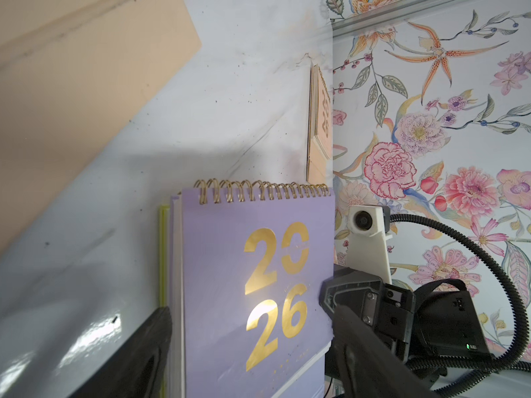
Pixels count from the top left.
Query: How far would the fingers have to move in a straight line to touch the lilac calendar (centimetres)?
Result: It's 5 centimeters.
